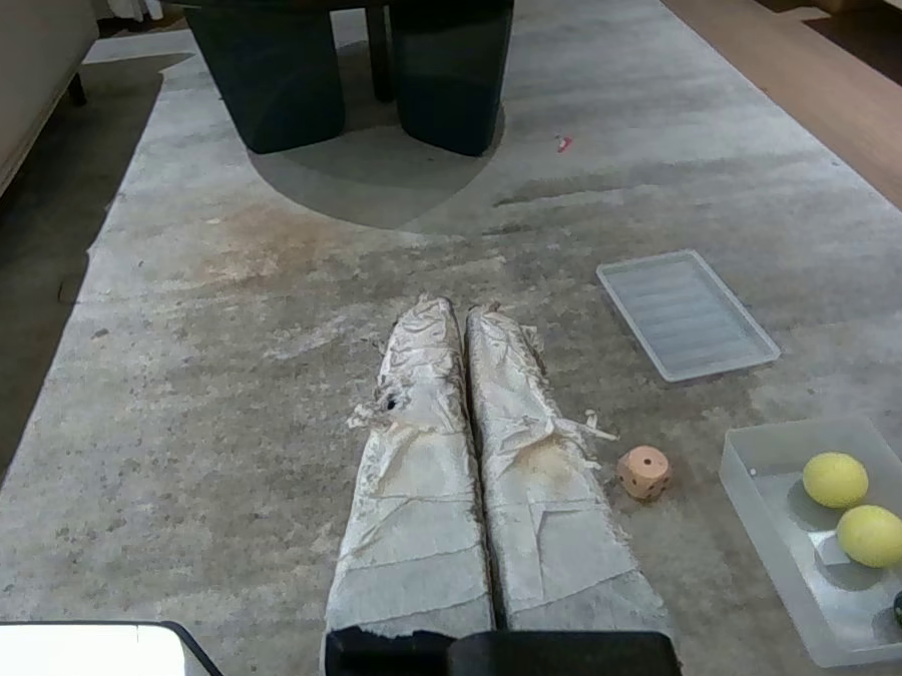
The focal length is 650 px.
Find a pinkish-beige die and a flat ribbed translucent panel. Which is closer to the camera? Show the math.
Pinkish-beige die: at (644, 473), depth ≈ 79.0 cm
Flat ribbed translucent panel: at (688, 313), depth ≈ 103.5 cm
Compare the depths: 79.0 < 103.5
Closer: pinkish-beige die
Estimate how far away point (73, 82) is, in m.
1.821
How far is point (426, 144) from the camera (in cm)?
148.5
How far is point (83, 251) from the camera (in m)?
1.300
